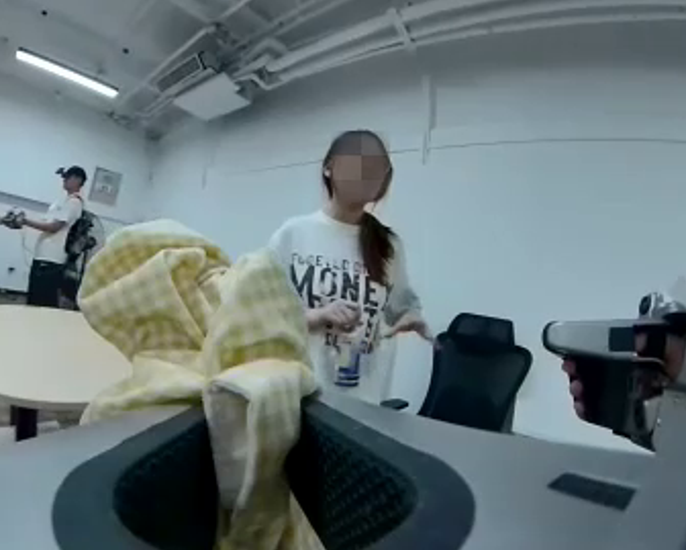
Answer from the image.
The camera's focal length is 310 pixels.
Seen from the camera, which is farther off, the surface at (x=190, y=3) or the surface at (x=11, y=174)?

the surface at (x=11, y=174)

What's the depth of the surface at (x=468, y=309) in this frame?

approximately 2.08 m

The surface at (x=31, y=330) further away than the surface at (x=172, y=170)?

no

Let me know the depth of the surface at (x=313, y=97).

approximately 3.16 m

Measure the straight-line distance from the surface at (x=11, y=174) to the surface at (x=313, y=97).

approximately 5.13 m

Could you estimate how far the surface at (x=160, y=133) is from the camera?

approximately 5.34 m

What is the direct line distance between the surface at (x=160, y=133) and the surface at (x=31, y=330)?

approximately 6.07 m

